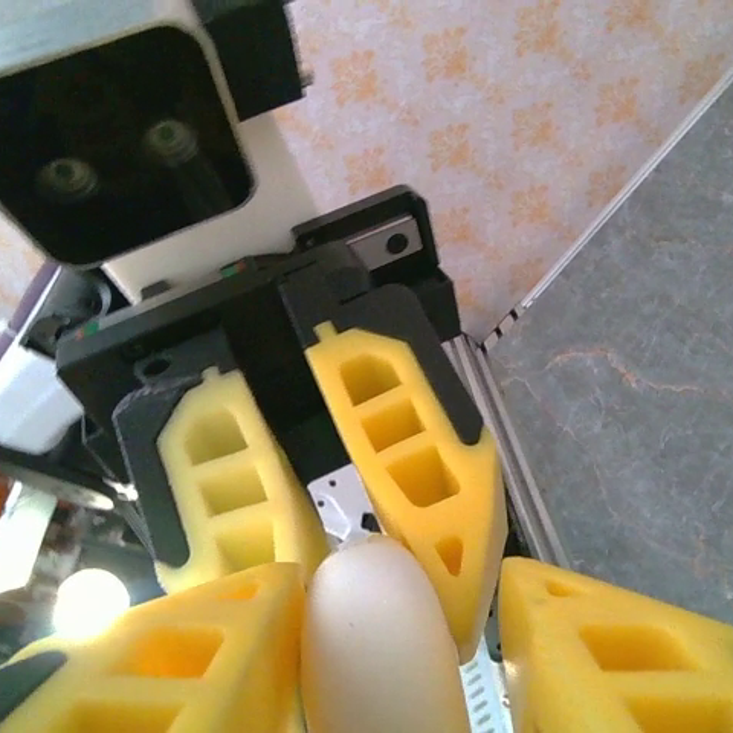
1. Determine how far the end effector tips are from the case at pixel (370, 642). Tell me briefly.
Straight-line range from the fingertips to the case at pixel (370, 642): 0.7 in.
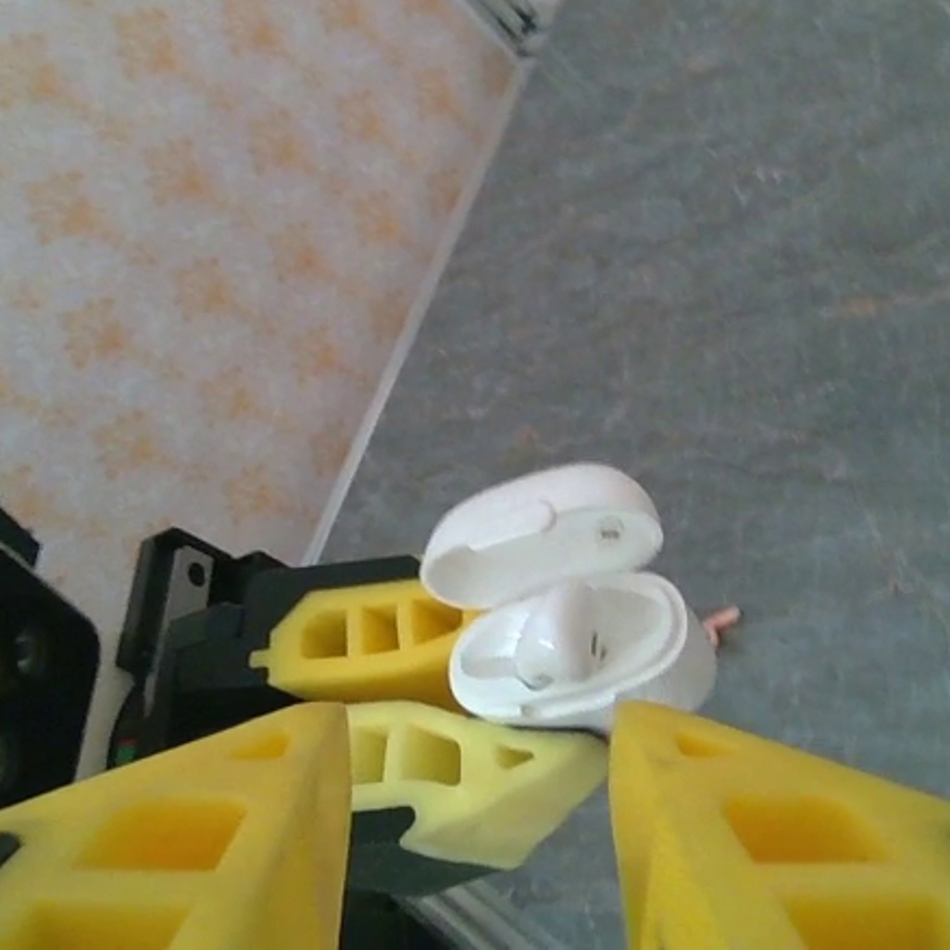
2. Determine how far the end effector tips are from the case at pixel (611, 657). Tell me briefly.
Straight-line range from the fingertips to the case at pixel (611, 657): 2.2 in.
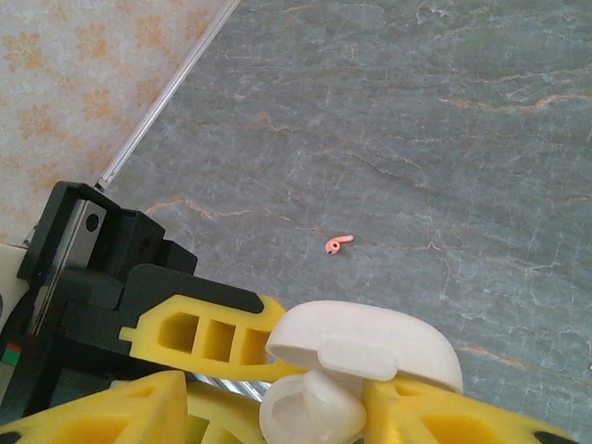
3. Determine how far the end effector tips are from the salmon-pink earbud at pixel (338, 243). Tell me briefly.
Straight-line range from the fingertips to the salmon-pink earbud at pixel (338, 243): 13.8 in.
